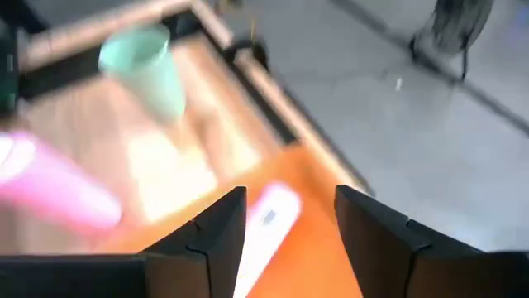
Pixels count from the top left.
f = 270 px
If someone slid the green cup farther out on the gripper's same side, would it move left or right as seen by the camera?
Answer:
left
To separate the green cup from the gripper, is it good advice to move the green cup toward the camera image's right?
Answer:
no
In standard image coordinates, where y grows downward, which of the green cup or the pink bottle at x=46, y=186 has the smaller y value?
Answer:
the green cup
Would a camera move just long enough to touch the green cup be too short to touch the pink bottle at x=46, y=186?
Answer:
no
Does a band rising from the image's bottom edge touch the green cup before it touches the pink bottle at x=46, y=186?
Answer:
no
